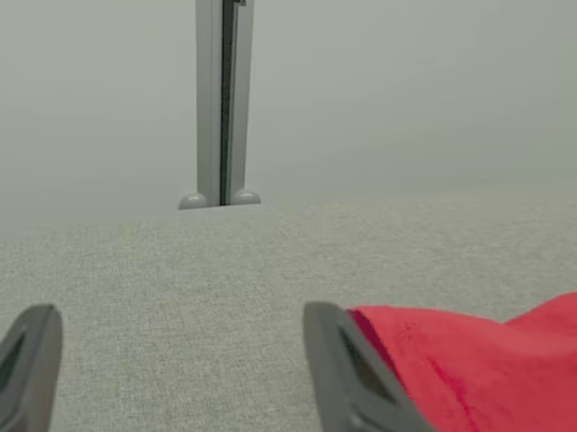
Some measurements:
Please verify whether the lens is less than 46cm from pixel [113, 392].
Yes
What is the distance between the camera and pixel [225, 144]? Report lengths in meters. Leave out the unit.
0.801
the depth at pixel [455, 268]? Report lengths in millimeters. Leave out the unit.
372
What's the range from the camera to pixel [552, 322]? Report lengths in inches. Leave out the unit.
10.9
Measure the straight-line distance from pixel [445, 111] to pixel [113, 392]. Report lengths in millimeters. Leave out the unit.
700
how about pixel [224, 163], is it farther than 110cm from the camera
No
